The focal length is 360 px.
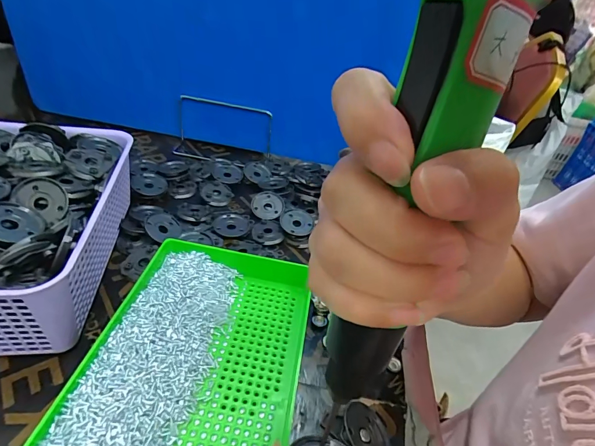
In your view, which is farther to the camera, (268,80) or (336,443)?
(268,80)

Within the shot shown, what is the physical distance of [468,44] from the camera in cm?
10.5

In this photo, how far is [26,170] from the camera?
1.009 feet

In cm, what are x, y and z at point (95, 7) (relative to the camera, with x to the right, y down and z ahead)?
(-24.3, -25.9, 42.9)

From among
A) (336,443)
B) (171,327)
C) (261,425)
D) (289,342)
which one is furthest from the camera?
(289,342)

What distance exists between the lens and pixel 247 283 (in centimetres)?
35.1

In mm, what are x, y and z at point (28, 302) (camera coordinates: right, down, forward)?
(-176, 52, 234)

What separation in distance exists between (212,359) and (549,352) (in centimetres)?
24.4

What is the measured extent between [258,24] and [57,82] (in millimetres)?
430

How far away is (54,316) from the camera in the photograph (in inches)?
9.98

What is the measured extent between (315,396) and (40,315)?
0.209m

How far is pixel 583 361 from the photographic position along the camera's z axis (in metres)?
0.202

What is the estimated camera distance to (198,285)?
1.042ft

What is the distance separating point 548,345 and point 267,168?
0.398 metres

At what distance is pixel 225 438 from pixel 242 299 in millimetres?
119

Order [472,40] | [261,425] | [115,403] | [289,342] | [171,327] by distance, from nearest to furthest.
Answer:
[472,40], [115,403], [261,425], [171,327], [289,342]

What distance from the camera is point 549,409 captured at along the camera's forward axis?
0.683 ft

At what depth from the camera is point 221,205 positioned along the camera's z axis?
46.1cm

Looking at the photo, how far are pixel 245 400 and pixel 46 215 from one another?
220mm

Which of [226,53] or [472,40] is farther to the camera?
[226,53]

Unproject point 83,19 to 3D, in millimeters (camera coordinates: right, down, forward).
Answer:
(-272, -259, 454)

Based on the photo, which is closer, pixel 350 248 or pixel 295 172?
pixel 350 248

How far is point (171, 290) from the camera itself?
30.2 cm
